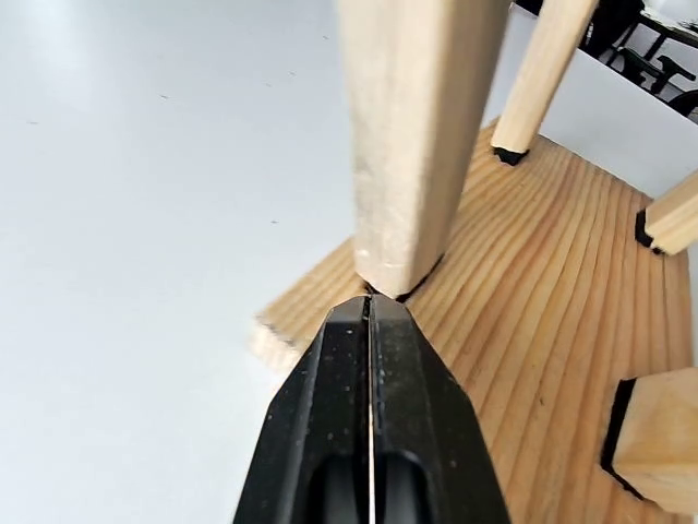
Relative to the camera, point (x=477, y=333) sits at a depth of 124 millimeters.
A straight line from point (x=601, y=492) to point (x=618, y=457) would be 15 millimeters long.
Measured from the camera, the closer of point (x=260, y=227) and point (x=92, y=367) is point (x=92, y=367).
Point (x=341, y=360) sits 66 millimeters from the camera.
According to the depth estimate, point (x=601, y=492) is 109 millimeters from the camera.
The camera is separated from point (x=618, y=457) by 115 millimeters.
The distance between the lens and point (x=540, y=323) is 135 millimeters.
